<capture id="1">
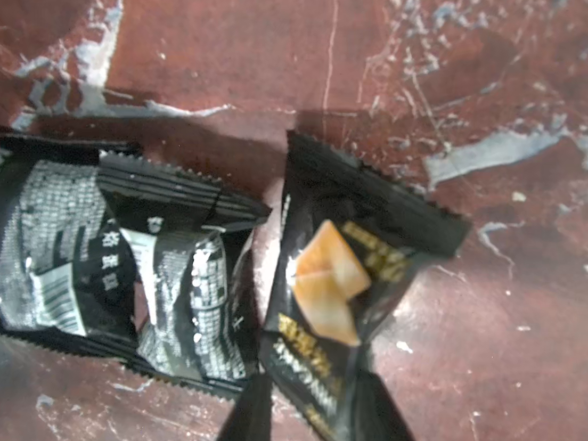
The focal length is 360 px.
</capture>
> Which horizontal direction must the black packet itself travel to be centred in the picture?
right
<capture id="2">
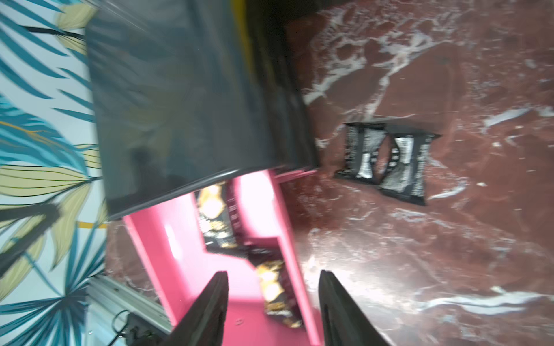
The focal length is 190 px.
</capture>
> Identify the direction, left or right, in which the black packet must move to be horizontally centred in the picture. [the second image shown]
left
